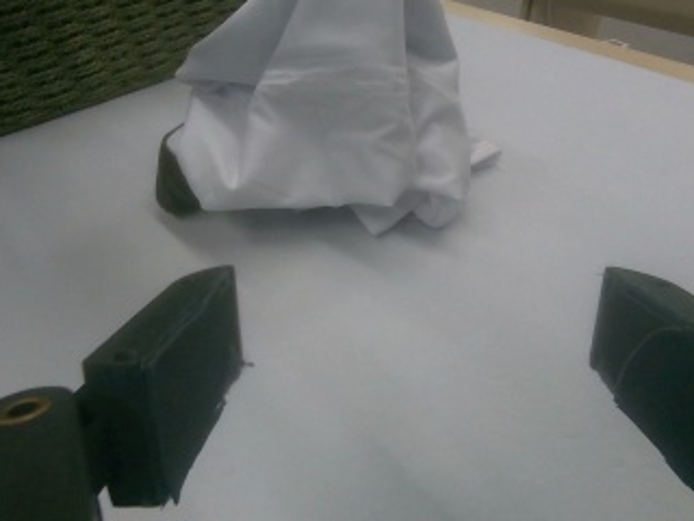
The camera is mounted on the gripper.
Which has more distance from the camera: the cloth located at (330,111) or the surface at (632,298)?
The cloth located at (330,111).

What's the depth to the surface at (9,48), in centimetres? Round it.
Approx. 32 centimetres.

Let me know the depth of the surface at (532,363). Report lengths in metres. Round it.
Approx. 0.19 metres.

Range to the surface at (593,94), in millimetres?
Approx. 359 millimetres.

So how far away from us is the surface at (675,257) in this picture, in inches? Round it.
Approx. 9 inches.

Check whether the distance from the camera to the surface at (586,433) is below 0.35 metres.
Yep.

